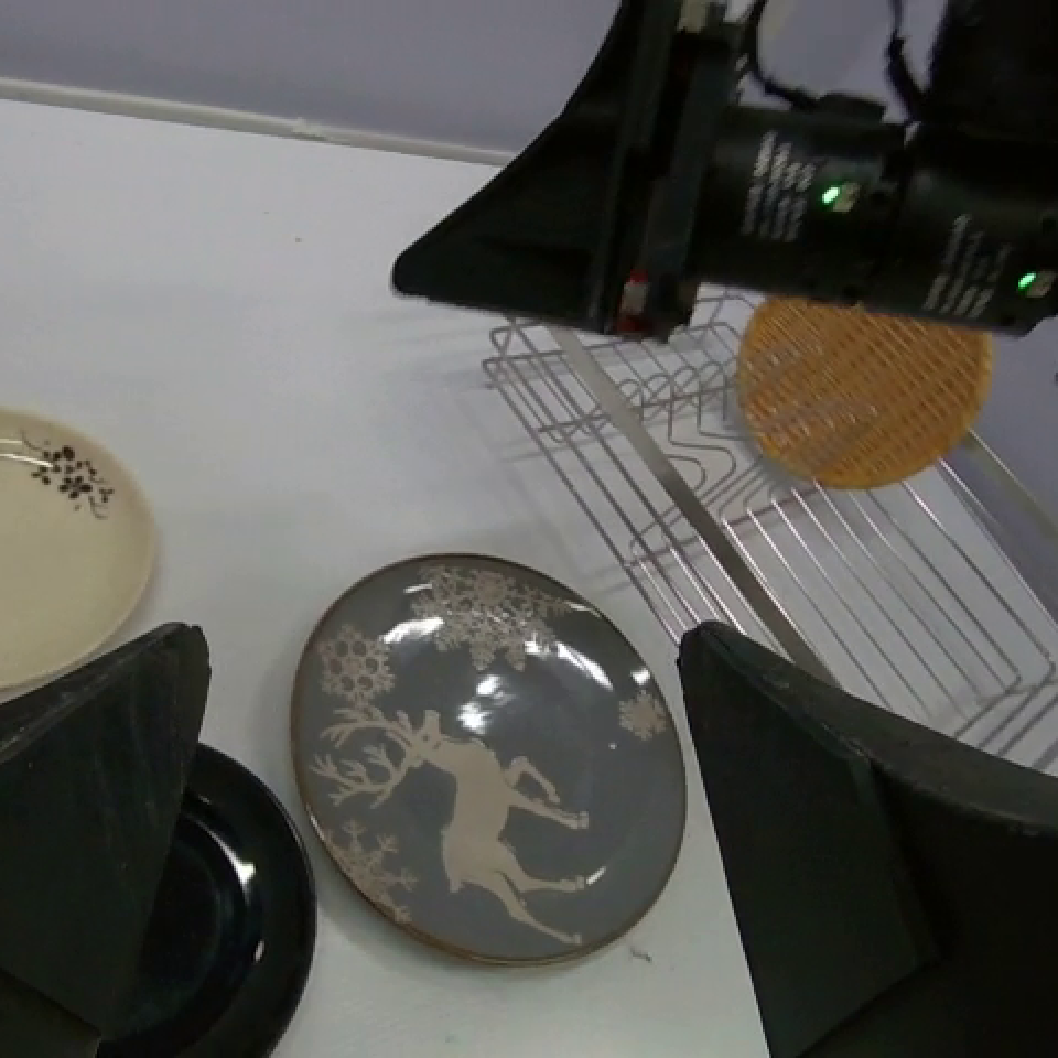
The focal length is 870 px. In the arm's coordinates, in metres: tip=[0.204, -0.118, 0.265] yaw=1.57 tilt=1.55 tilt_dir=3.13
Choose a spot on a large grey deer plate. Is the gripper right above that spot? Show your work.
Large grey deer plate: pixel (483, 737)
Where the gripper would land: (214, 950)
Offset right in the picture ≈ 0.116 m
Offset up in the picture ≈ 0.110 m
Picture right, in the arm's axes = (cos(yaw), sin(yaw)) = (cos(1.57), sin(1.57)) = (0.001, 1.000)
Picture up, in the arm's axes = (-sin(yaw), cos(yaw)) = (-1.000, 0.001)
Move = offset right * picture right + offset up * picture up = 0.116 * (0.001, 1.000) + 0.110 * (-1.000, 0.001) = (-0.110, 0.116) m
Target = tip + move = (0.204, -0.118) + (-0.110, 0.116) = (0.094, -0.002) m
Length of the move = sqrt((-0.110)^2 + 0.116^2) = 0.160 m
Lined up (within 0.02 m)? 0.160 >= 0.02, so no
